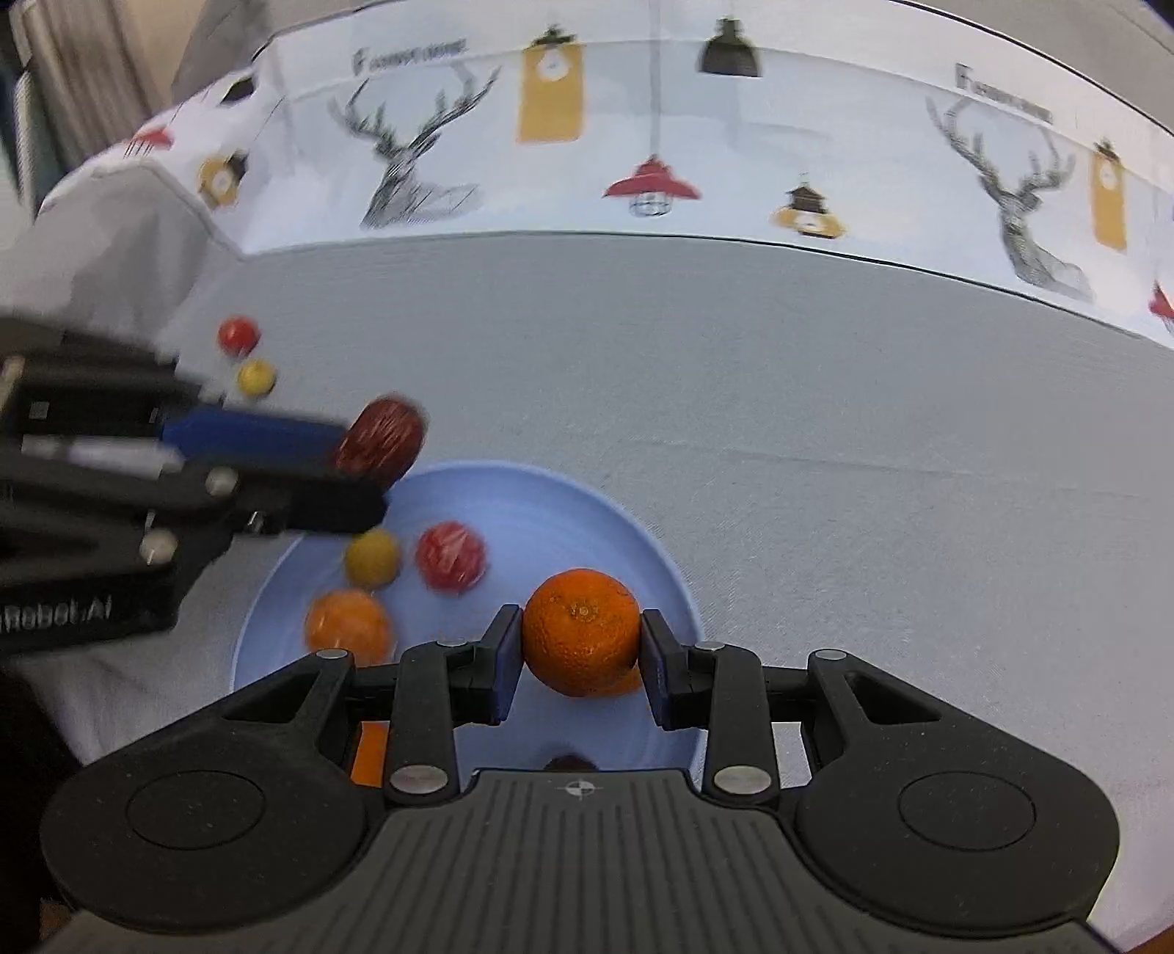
Operator: Suppose the arm on whichever side of the frame is closer handles the yellow fruit at 373,555. Is that the right-side arm?
Robot: no
Operator: After trading the spots of the orange fruit at 580,621 and the yellow fruit at 373,555, which way would the orange fruit at 580,621 have moved in the picture, right or left?
Robot: left
Operator: To bring the camera into contact with one of the yellow fruit at 373,555 or the orange fruit at 580,621, which needs more travel?
Robot: the yellow fruit
